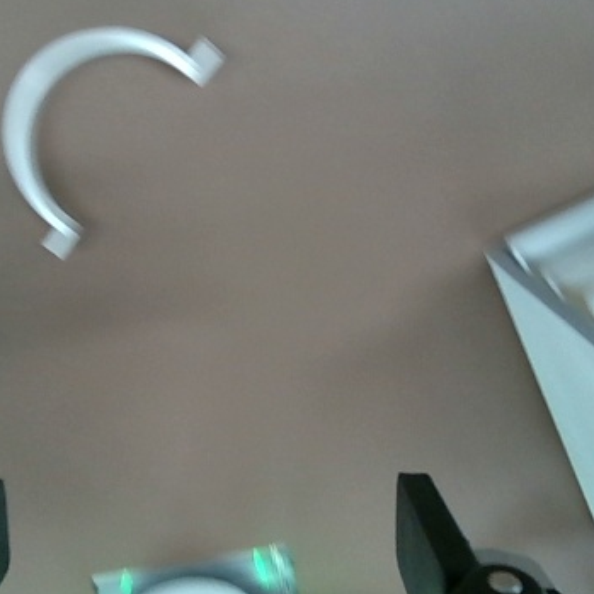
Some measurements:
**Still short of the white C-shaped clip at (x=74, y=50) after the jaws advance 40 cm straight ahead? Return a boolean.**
False

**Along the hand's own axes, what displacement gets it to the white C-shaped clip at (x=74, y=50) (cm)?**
Left by 11.4 cm / up by 17.1 cm / forward by 32.4 cm

